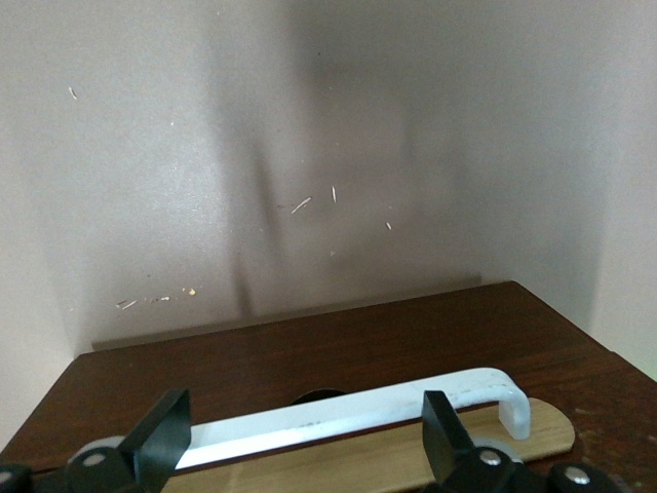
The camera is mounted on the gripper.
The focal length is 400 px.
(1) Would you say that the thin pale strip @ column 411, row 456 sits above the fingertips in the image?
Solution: No
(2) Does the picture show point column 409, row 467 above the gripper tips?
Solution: No
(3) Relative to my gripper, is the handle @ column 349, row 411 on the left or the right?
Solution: Right
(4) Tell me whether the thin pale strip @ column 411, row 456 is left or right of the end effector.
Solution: Right
